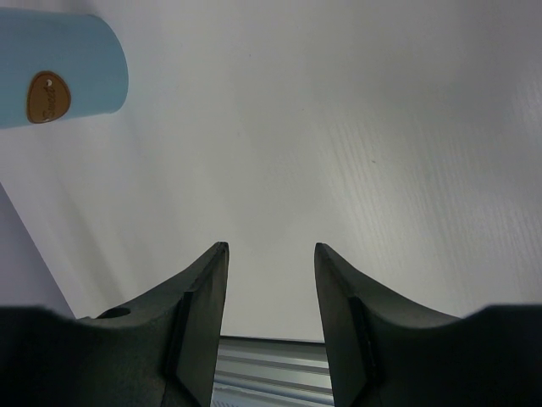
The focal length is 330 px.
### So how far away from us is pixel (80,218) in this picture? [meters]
0.539 m.

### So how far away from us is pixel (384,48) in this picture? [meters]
0.221 m.

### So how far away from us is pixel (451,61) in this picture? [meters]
0.204 m.

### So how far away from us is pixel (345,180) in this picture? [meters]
0.271 m.

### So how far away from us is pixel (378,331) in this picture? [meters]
0.064 m.

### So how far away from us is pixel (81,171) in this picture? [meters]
0.484 m.

